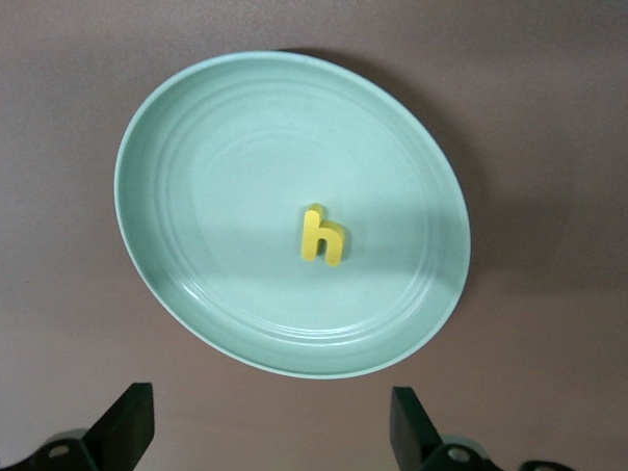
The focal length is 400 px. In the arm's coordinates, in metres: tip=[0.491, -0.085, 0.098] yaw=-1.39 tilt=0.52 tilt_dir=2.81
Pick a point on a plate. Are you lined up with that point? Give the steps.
Plate: pixel (252, 137)
Spot straight below the gripper: (325, 270)
Offset right in the image ≈ -0.041 m
Offset up in the image ≈ 0.081 m
Image right, in the arm's axes = (cos(yaw), sin(yaw)) = (cos(-1.39), sin(-1.39)) = (0.180, -0.984)
Image up, in the arm's axes = (-sin(yaw), cos(yaw)) = (0.984, 0.180)
Move = offset right × image right + offset up × image up = -0.041 × (0.180, -0.984) + 0.081 × (0.984, 0.180) = (0.072, 0.055) m
Goal = tip + move = (0.491, -0.085) + (0.072, 0.055) = (0.563, -0.030) m
Length of the move = √(0.072² + 0.055²) = 0.091 m
Lined up (within 0.02 m)? 0.091 ≥ 0.02, so no
